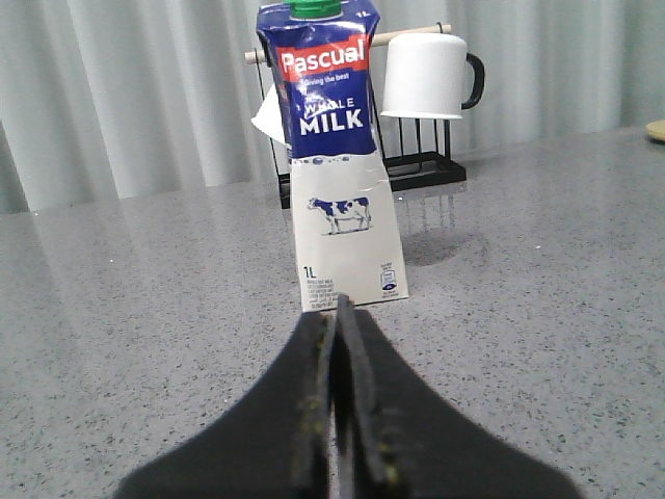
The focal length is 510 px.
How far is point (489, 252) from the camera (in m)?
0.42
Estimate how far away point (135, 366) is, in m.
0.32
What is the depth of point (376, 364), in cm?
8.4
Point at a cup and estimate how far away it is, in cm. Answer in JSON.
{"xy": [426, 61], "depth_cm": 54.0}
